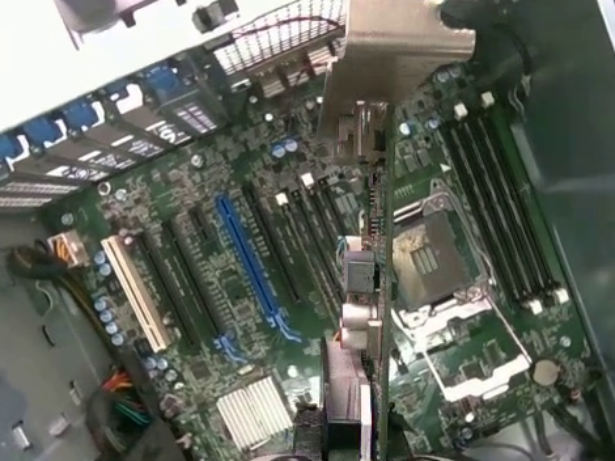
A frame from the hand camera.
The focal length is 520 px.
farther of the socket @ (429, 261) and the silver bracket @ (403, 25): socket
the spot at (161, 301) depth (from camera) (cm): 37.0
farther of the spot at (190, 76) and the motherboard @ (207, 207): motherboard @ (207, 207)
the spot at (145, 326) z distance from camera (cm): 35.6
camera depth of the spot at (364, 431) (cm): 12.1
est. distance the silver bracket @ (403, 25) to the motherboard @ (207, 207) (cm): 28.6
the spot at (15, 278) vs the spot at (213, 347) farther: spot at (213, 347)
